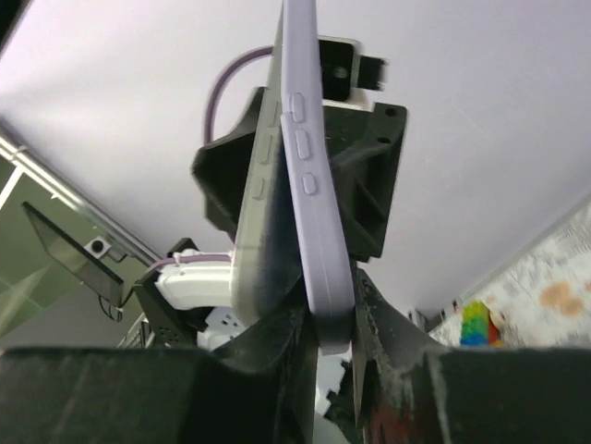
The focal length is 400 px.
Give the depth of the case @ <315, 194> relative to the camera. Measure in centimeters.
11.4 centimeters
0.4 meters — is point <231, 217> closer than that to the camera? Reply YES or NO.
YES
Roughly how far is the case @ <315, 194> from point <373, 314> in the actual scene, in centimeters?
3.8 centimeters
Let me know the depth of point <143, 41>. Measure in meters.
0.732 meters
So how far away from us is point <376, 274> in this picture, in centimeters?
80.4 centimeters
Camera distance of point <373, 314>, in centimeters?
9.5 centimeters
